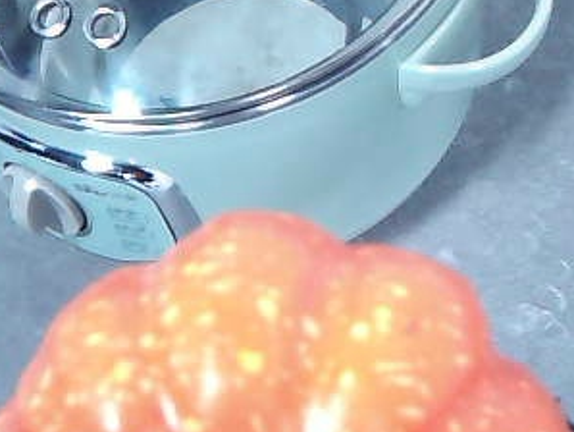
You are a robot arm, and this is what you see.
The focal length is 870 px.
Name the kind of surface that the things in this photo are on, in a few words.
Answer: a mottled grey surface
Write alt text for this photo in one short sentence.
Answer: A lumpy reddish-orange object with yellow flecks in front of a pale turquoise electric pot with a glass lid.
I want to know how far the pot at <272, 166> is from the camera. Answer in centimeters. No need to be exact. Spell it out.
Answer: thirty-three centimetres
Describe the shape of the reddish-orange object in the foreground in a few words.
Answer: rounded with bulging lobes
